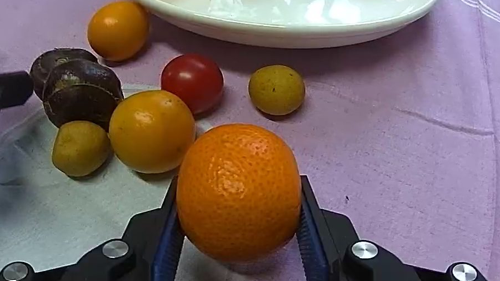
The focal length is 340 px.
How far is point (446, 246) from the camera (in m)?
0.12
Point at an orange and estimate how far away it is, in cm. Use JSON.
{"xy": [238, 200], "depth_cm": 9.0}
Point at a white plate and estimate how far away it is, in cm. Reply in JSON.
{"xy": [330, 5], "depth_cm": 22.6}
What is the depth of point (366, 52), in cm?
20.3
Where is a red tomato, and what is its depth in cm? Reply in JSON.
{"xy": [191, 78], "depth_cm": 15.9}
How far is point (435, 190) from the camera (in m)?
0.14
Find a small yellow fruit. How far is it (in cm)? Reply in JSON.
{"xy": [80, 150], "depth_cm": 13.8}
